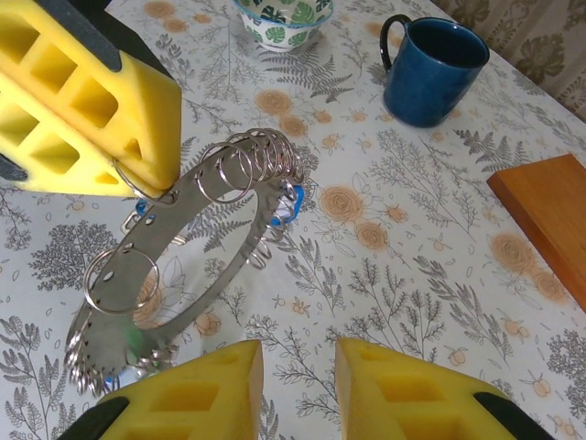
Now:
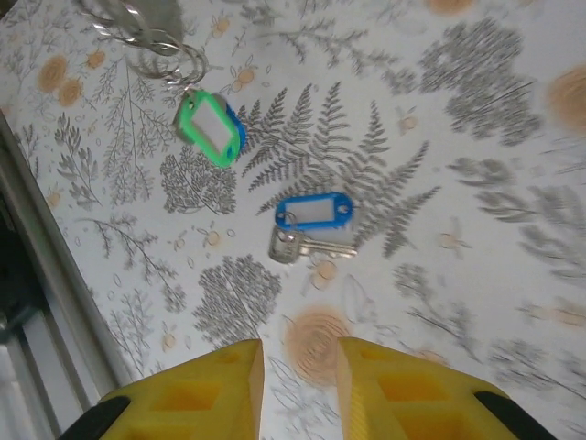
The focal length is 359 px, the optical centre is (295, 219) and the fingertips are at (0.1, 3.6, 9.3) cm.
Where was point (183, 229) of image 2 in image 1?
[53, 192]
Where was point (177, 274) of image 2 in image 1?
[30, 222]
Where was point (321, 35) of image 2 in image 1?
[213, 113]
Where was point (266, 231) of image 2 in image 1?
[125, 212]
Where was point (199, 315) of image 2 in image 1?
[37, 256]
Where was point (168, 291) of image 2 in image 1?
[14, 232]
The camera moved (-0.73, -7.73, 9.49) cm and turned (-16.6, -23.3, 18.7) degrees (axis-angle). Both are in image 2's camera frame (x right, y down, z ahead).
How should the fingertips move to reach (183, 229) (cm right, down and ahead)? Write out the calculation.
Match in image 1: (53, 192)
Lens distortion: small
With the camera's turn undone = (53, 192) rotated by (16.6, 23.3, -18.7) degrees = (209, 145)
Disparity in y = 145 - 229 = -84 px
Pixels from centre = 145 - 219 = -74 px
Depth = (focal length × move down - pixels from centre × move ahead) / disparity = (359 × (-7.73) - (-74) × 9.49) / (-84) = (-2775.07 - (-702.26)) / (-84) = -2072.81 / (-84) = 24.7 cm
Right of the camera = (x - centre x) × depth / focal length = (183 - 295) × 24.7 / 359 = -7.7 cm
Down from the camera = (y - centre y) × depth / focal length = (229 - 219) × 24.7 / 359 = 0.7 cm
From the fingertips = (right, down, depth) - fingertips = (-7.7, 0.7, 24.7) - (0.1, 3.6, 9.3) = (-7.8, -2.9, 15.4) cm
Between the fingers? no
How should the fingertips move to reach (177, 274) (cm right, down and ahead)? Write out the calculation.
Match in image 1: (30, 222)
Lens distortion: small
With the camera's turn undone = (30, 222) rotated by (16.6, 23.3, -18.7) degrees = (205, 176)
Disparity in y = 176 - 274 = -98 px
Pixels from centre = 176 - 219 = -43 px
Depth = (focal length × move down - pixels from centre × move ahead) / disparity = (359 × (-7.73) - (-43) × 9.49) / (-98) = (-2775.07 - (-408.07)) / (-98) = -2367 / (-98) = 24.2 cm
Right of the camera = (x - centre x) × depth / focal length = (177 - 295) × 24.2 / 359 = -8.0 cm
Down from the camera = (y - centre y) × depth / focal length = (274 - 219) × 24.2 / 359 = 3.7 cm
From the fingertips = (right, down, depth) - fingertips = (-8.0, 3.7, 24.2) - (0.1, 3.6, 9.3) = (-8.1, 0.1, 14.9) cm
Between the fingers? no
